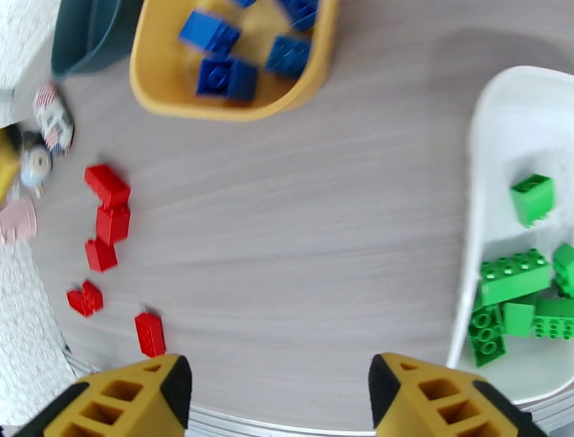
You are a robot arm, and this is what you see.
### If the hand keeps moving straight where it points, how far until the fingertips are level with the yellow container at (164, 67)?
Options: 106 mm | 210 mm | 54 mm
210 mm

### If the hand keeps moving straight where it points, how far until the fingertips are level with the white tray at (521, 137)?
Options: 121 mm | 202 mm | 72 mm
121 mm

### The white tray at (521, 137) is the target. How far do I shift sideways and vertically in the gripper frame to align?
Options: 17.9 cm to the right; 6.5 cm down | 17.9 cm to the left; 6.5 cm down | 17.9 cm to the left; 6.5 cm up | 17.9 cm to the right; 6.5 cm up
17.9 cm to the right; 6.5 cm up

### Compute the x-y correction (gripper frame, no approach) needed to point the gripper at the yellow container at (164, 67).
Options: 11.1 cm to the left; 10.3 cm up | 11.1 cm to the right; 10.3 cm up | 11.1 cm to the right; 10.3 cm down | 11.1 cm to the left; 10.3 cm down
11.1 cm to the left; 10.3 cm up

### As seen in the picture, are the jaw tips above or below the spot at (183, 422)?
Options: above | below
above

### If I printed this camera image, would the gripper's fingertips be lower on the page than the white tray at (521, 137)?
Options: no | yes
yes

